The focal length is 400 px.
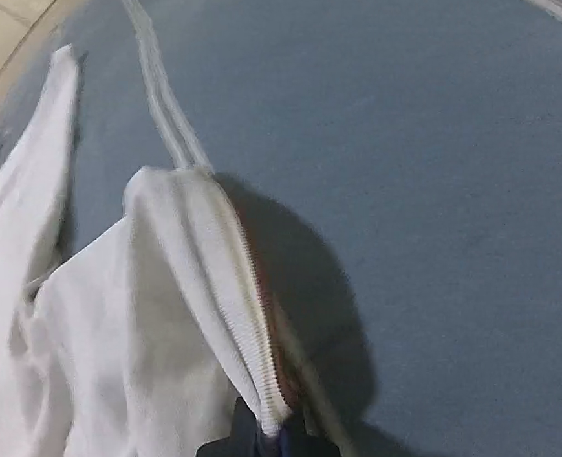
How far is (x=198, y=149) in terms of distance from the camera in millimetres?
191

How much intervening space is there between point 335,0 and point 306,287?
0.158m

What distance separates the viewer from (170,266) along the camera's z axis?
0.463 ft

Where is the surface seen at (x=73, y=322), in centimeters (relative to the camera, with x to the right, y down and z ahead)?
(-9.9, 4.1, 16.7)

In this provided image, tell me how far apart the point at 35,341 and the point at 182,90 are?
0.550ft

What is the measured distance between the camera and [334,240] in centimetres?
12.8

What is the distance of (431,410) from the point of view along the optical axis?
0.090 meters

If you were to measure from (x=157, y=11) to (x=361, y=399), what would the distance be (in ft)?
1.267

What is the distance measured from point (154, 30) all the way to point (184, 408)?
324 millimetres

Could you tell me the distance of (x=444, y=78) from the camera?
13.2cm

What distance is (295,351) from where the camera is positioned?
11.8 centimetres

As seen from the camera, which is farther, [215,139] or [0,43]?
[0,43]

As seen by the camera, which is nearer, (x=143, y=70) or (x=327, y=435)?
(x=327, y=435)

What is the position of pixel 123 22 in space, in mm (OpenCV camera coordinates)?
(-181, -255, 406)

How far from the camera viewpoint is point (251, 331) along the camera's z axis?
4.36 inches

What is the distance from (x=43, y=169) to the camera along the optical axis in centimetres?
30.5

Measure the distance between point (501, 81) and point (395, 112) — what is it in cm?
4.2

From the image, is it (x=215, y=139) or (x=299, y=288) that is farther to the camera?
(x=215, y=139)

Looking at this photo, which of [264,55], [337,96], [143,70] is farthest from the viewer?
[143,70]

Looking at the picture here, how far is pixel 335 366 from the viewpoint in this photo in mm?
110

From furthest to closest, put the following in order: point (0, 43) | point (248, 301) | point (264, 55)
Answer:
point (0, 43), point (264, 55), point (248, 301)

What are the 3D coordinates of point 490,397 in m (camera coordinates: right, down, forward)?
(0.054, 0.040, 0.084)
